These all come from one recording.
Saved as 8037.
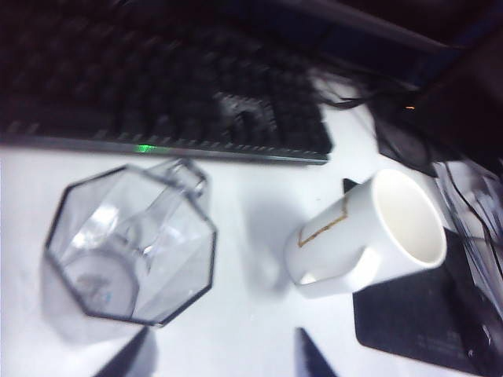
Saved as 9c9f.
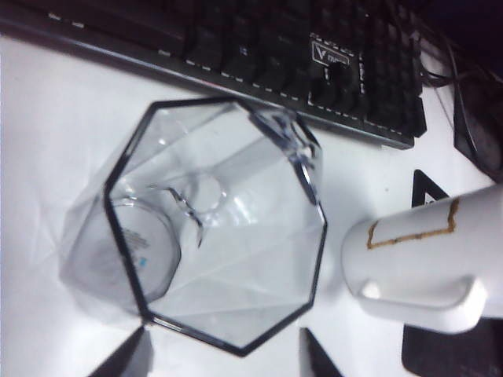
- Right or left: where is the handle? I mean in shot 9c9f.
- right
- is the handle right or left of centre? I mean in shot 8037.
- right
